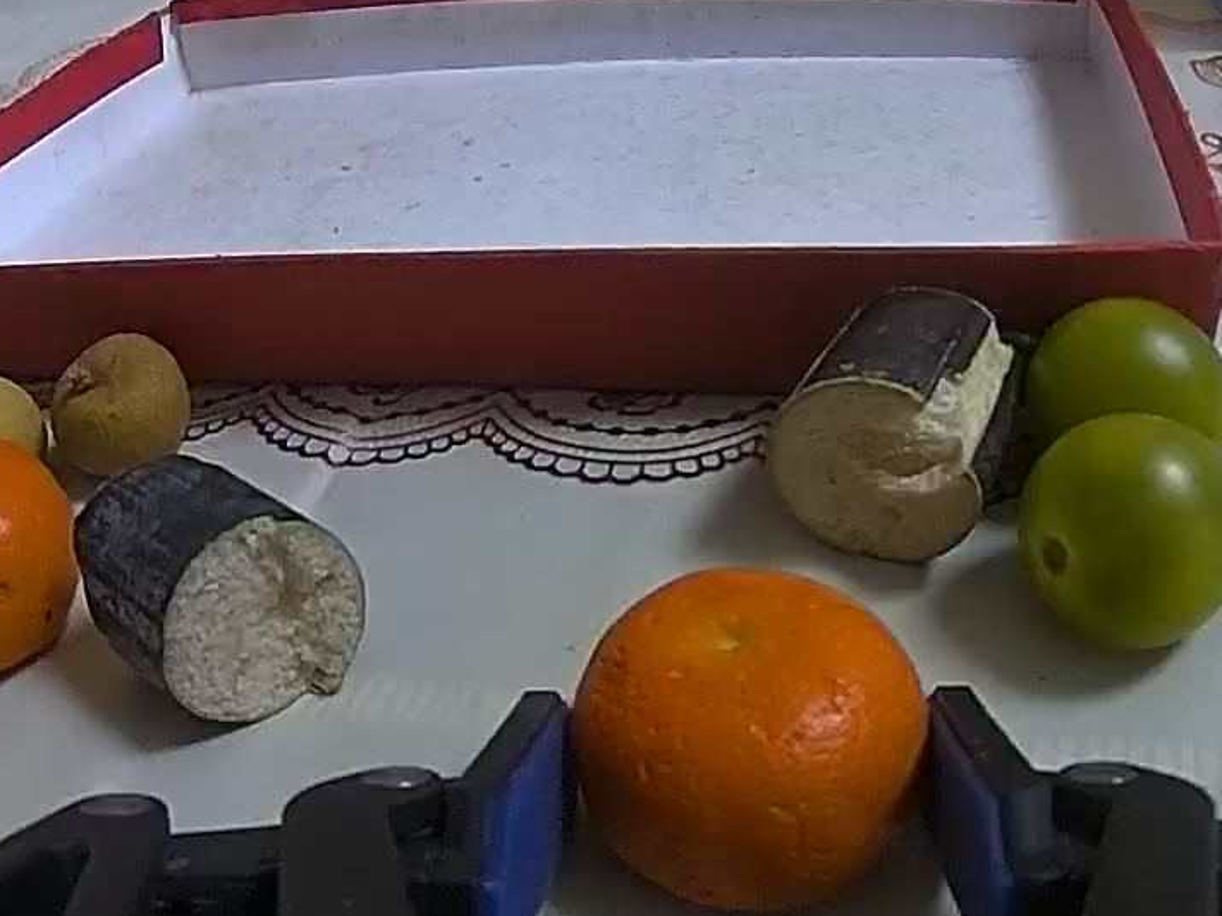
Judged by distance to the camera, the shallow red box at pixel x=595, y=169 versus the green fruit at pixel x=1130, y=509 is farther.
To place the green fruit at pixel x=1130, y=509 at the shallow red box at pixel x=595, y=169, the robot would have to move it horizontally to the left in the image.
the on-screen vertical direction for getting the shallow red box at pixel x=595, y=169 to the green fruit at pixel x=1130, y=509 is down
